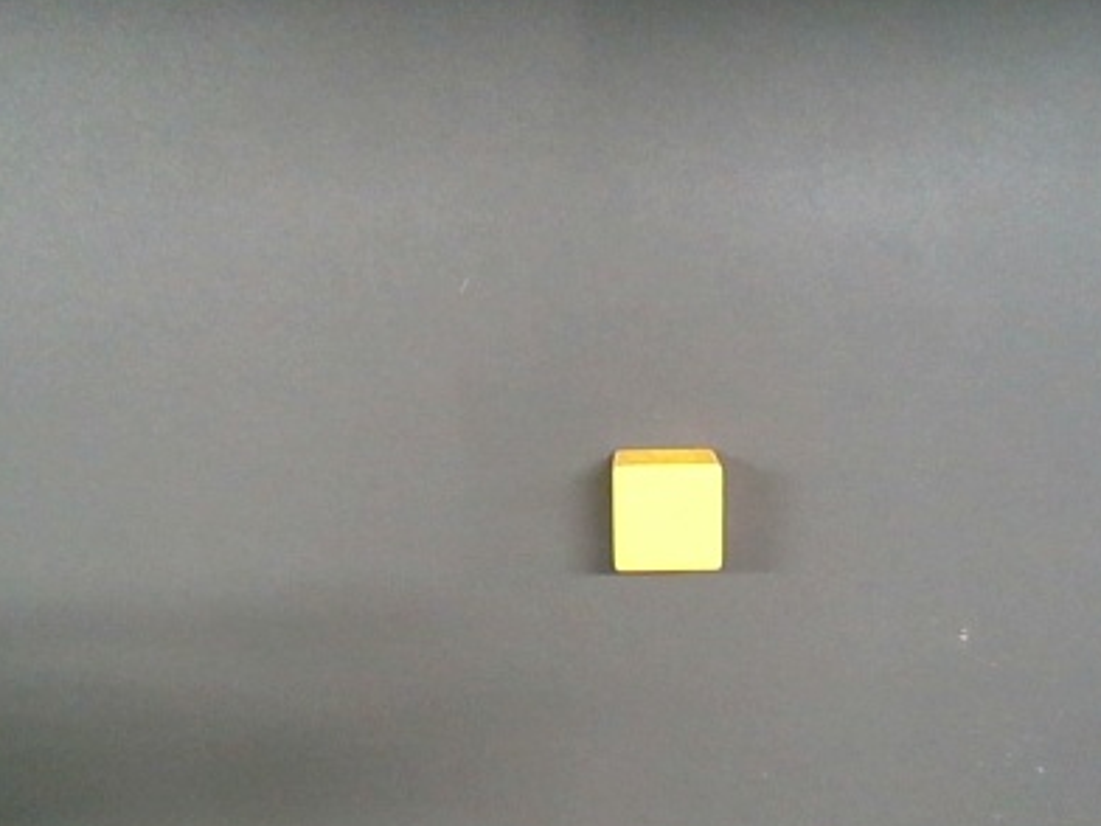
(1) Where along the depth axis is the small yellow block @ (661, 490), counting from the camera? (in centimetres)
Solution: 49.8 centimetres
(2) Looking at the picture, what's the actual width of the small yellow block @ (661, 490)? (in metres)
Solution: 0.050 metres
